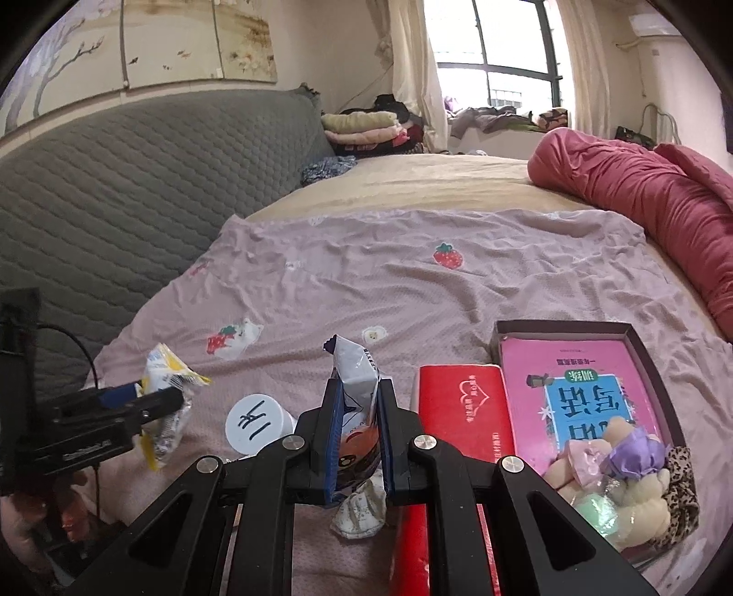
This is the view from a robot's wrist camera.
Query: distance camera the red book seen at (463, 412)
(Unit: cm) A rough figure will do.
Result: 18 cm
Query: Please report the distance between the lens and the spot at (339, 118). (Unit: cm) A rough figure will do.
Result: 159 cm
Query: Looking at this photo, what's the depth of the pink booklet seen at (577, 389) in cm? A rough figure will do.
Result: 24 cm
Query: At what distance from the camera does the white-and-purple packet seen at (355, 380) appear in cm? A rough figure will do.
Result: 12 cm
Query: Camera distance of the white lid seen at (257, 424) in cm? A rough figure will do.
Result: 18 cm
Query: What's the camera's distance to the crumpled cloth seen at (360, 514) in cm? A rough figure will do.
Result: 18 cm
